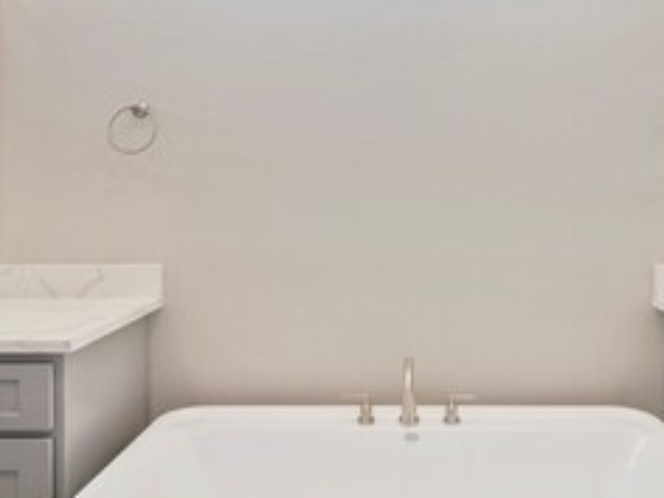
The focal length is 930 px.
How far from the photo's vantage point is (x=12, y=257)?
115 inches

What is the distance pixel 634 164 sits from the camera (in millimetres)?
2723

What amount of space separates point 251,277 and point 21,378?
760mm

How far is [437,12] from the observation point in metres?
2.73

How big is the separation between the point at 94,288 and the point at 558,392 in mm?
1422

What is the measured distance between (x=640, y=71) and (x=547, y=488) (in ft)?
4.01

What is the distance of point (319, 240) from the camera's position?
2831mm

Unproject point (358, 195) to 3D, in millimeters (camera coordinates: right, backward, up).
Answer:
(86, -2802, 166)

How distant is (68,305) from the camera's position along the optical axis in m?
2.80

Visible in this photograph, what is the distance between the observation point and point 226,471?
8.47 feet

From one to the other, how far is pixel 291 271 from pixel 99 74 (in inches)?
32.5

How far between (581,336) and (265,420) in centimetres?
95

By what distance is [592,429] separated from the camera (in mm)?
2539

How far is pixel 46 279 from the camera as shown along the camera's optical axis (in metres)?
2.90

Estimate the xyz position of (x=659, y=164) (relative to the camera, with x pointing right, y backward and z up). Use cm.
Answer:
(99, -272, 25)

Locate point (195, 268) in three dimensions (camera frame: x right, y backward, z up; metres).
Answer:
(-0.40, -2.88, -0.05)

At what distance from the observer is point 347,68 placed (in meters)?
2.77

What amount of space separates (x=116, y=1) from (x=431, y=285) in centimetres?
127
